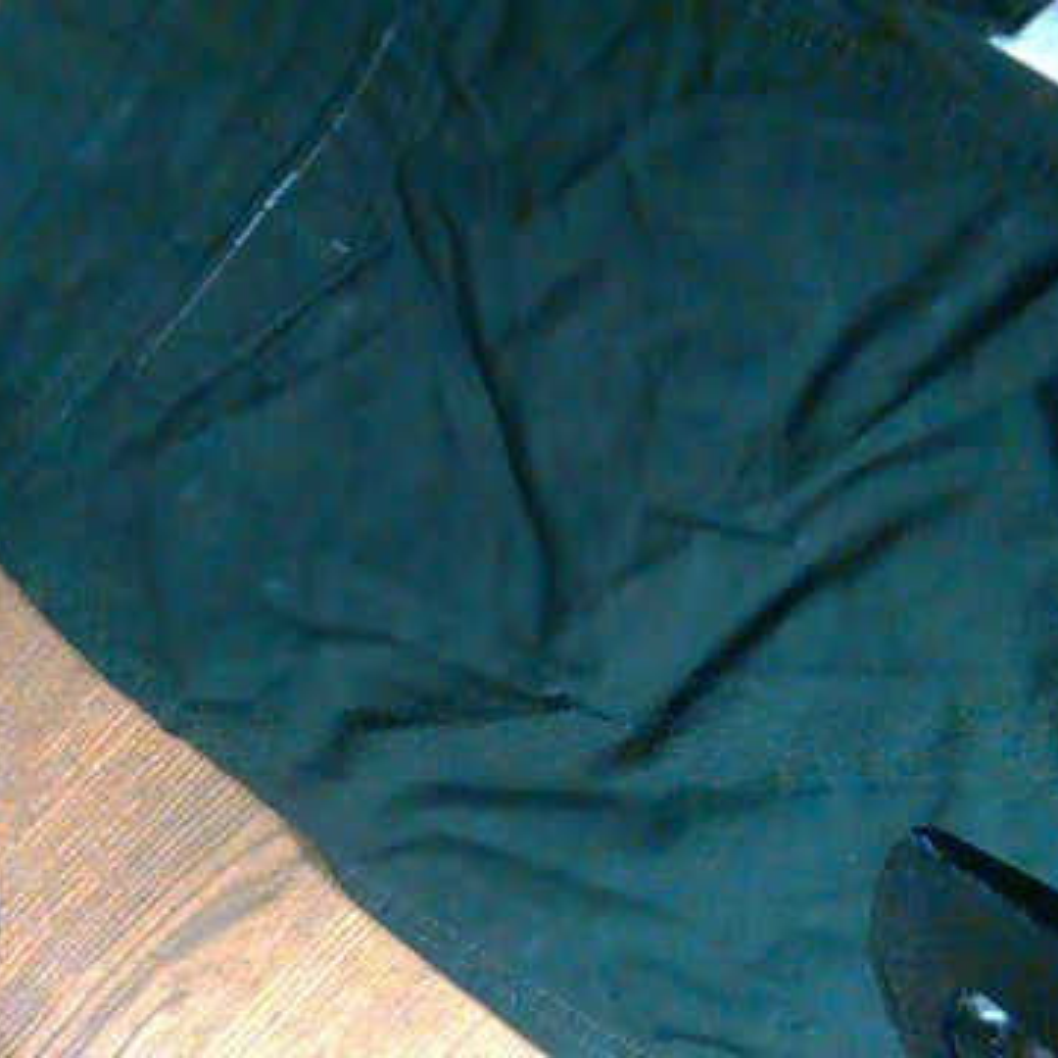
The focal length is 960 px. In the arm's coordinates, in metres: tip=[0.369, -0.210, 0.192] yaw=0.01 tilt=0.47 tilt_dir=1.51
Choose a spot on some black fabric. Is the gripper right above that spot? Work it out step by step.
Black fabric: at (677, 442)
Going straight down, the gripper lands at: (410, 665)
Offset right in the image ≈ 0.083 m
Offset up in the image ≈ 0.069 m
Image right, in the arm's axes = (cos(yaw), sin(yaw)) = (cos(0.01), sin(0.01)) = (1.000, 0.010)
Image up, in the arm's axes = (-sin(yaw), cos(yaw)) = (-0.010, 1.000)
Move = offset right × image right + offset up × image up = 0.083 × (1.000, 0.010) + 0.069 × (-0.010, 1.000) = (0.082, 0.070) m
Goal = tip + move = (0.369, -0.210) + (0.082, 0.070) = (0.451, -0.140) m
Length of the move = √(0.082² + 0.070²) = 0.108 m
Lined up (within 0.02 m)? 0.108 ≥ 0.02, so no
